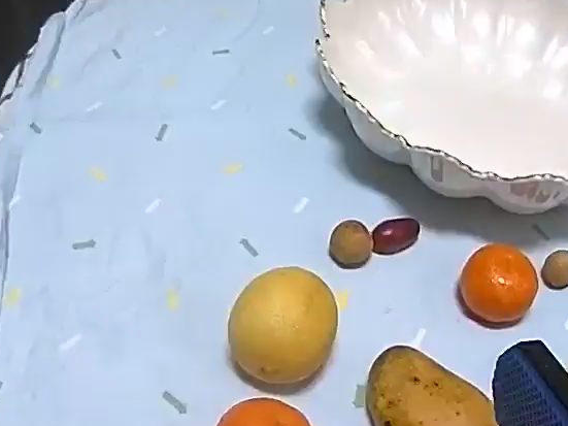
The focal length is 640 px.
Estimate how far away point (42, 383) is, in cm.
31.4
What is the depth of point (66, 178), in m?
0.426
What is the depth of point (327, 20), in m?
0.457
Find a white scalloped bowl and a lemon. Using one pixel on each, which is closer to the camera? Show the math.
White scalloped bowl: at (511, 94), depth ≈ 48.0 cm
Lemon: at (282, 318), depth ≈ 28.9 cm
Comparison: 28.9 < 48.0
Closer to the camera: lemon
